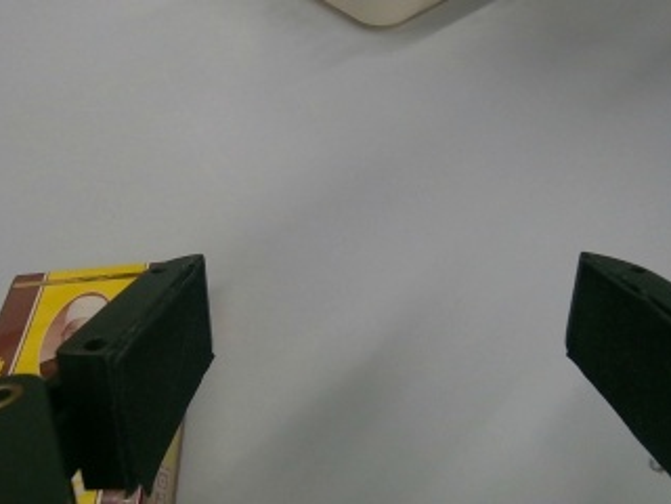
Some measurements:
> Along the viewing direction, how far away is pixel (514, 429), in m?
0.143 m
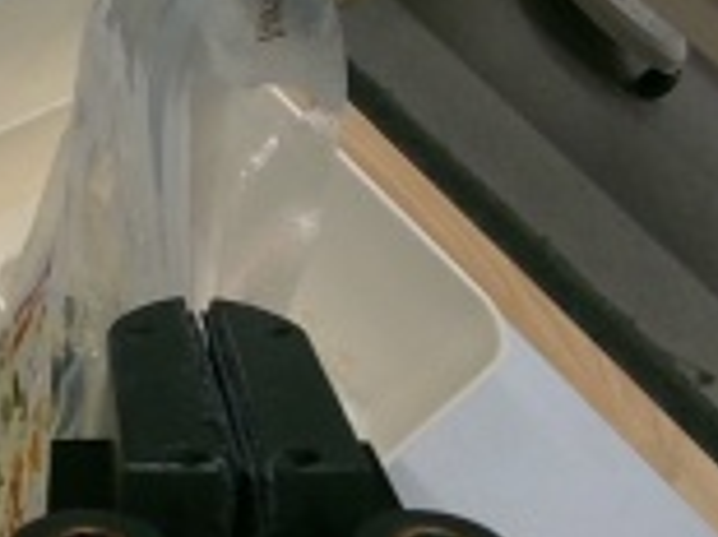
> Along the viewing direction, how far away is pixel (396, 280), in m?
0.424 m
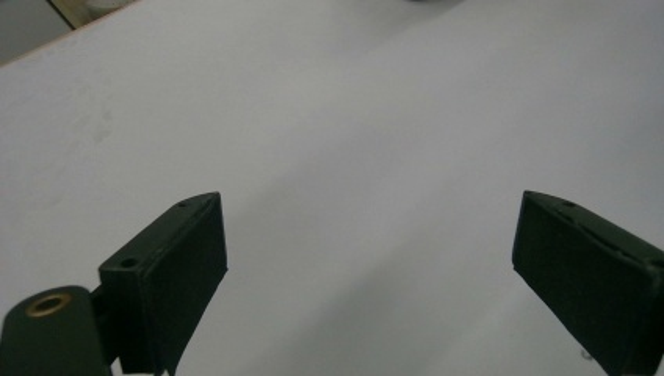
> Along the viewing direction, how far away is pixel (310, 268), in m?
0.163 m
